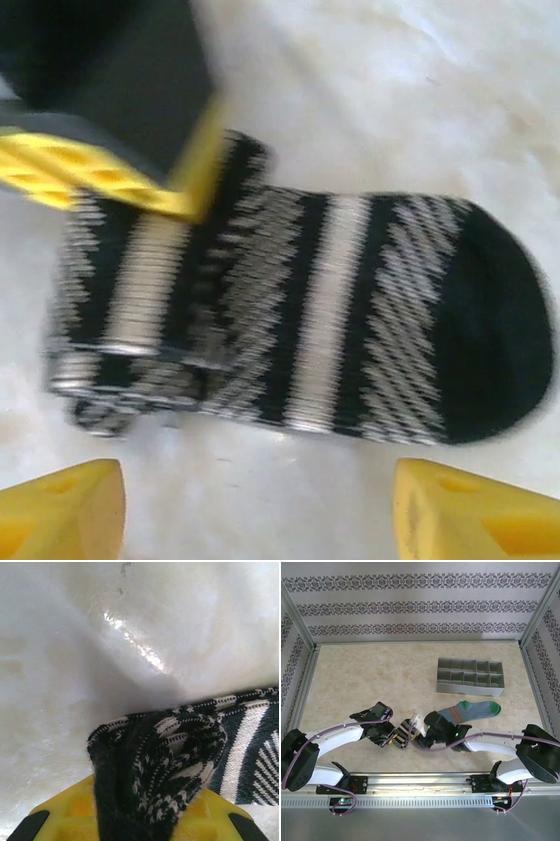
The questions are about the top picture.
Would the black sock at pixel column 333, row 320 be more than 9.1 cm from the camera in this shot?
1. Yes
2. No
1.
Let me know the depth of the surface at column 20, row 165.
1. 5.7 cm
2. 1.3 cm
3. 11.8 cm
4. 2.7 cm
3.
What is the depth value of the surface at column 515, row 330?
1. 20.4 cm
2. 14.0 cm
2.
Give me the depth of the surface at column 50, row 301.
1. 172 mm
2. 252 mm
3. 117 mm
1.
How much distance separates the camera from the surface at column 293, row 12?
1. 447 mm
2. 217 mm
2.
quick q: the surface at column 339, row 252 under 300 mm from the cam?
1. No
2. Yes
2.
